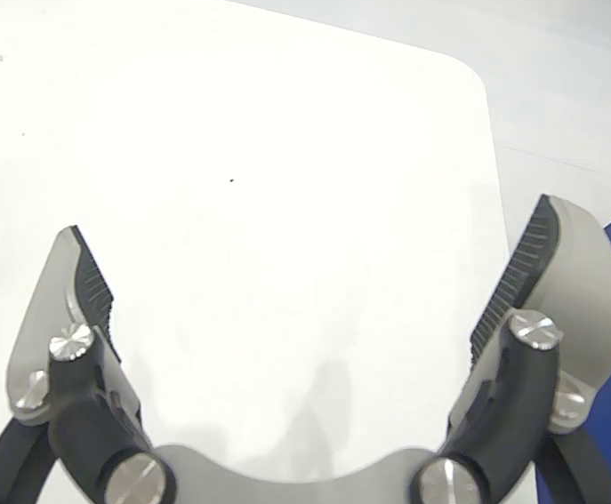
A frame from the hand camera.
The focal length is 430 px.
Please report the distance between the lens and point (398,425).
271 mm
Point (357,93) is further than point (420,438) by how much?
154 mm
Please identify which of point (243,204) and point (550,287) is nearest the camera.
point (550,287)
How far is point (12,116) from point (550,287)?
395 mm
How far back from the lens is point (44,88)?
352 mm
